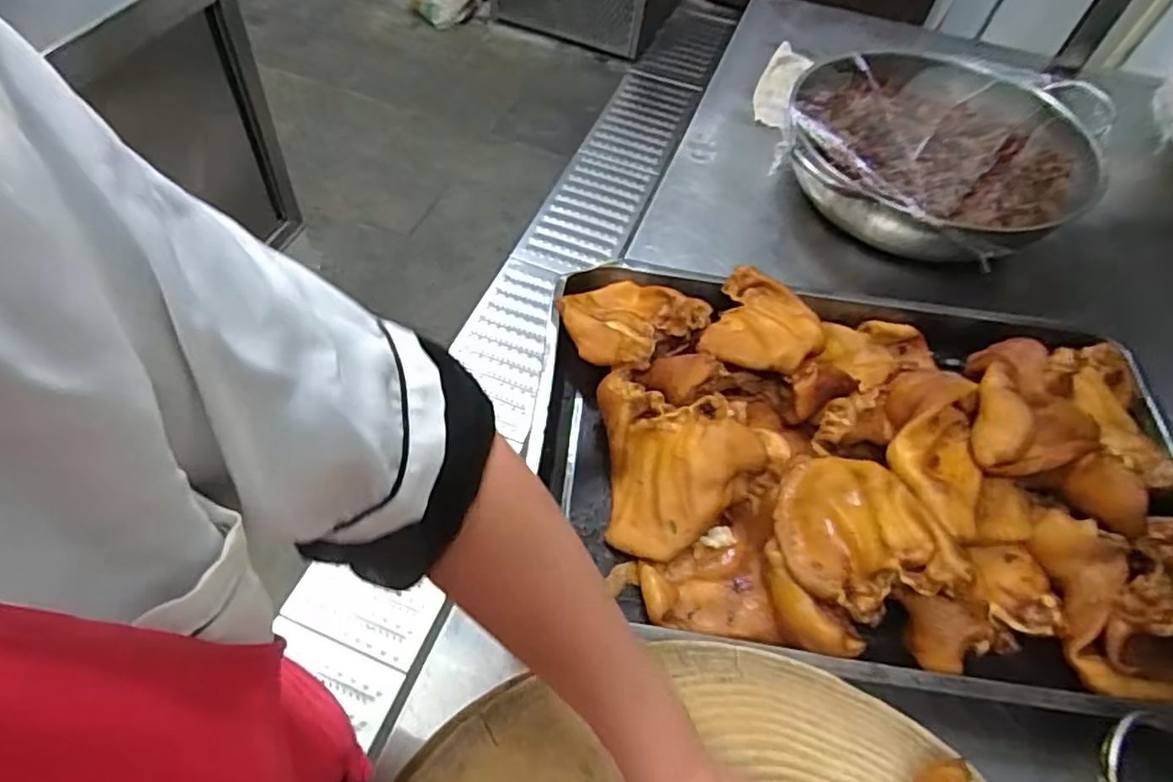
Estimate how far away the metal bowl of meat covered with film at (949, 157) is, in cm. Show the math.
Edge pixels: (787, 130), (1102, 189)
Real span ≈ 39.3 cm
Span in pixels = √((1102 - 787)² + (189 - 130)²) = 320 px
Focal length ≈ 650 px
Depth = focal length × real span / span in pixels = 650 × 39.3 / 320 = 79.8 cm
